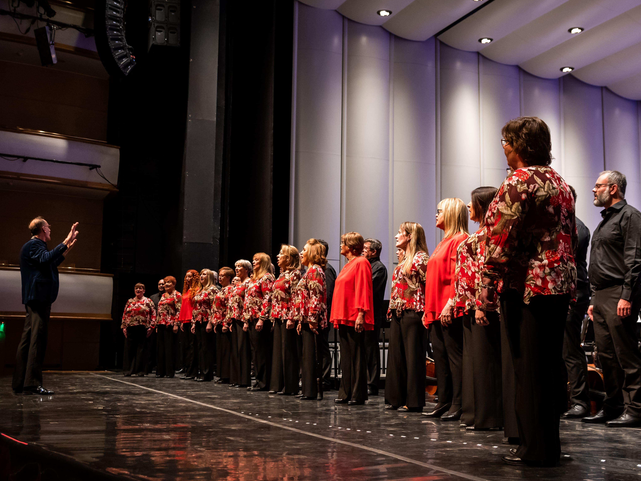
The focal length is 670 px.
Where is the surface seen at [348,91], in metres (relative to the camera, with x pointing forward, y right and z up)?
(13.44, 0.58, 3.02)

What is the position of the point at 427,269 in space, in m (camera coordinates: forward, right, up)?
(5.11, 0.83, -0.22)

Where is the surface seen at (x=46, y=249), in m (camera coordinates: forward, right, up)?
(6.42, -2.59, -0.08)

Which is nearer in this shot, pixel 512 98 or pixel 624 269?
pixel 624 269

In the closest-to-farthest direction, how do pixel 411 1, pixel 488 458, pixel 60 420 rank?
pixel 488 458, pixel 60 420, pixel 411 1

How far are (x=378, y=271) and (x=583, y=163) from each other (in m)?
9.36

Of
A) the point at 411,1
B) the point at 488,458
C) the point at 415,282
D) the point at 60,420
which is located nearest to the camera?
the point at 488,458

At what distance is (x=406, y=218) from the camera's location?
13.9m

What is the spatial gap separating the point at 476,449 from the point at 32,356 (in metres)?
4.65

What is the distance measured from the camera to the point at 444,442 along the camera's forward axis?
338 centimetres

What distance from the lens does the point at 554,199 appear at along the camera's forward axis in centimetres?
271

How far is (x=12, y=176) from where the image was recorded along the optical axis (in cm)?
1366

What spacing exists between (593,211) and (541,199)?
13343 millimetres

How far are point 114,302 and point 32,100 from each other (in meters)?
4.83

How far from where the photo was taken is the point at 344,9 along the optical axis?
13.3 metres

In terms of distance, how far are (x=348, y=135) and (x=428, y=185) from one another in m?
2.14

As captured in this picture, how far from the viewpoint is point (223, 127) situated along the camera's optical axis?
43.1 feet

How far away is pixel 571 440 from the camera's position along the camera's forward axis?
3.44m

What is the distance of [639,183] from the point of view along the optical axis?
15.7 m

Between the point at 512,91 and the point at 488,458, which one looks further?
the point at 512,91

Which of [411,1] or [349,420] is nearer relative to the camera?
[349,420]

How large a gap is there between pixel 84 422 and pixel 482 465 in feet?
8.13

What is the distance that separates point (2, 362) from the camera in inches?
555
